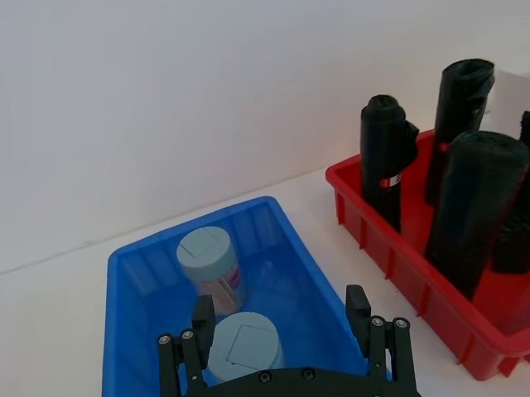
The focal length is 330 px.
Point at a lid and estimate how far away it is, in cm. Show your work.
Location: (204, 251)
Edges: (181, 266), (230, 241)
Span in the image = sqrt((230 - 181)^2 + (266 - 241)^2) = 55 px
Actual span ≈ 4.5 cm
Depth = focal length * actual span / span in the image = 330 * 4.5 / 55 = 27.0 cm
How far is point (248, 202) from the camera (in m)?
0.346
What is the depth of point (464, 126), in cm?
30.7
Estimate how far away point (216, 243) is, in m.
0.284
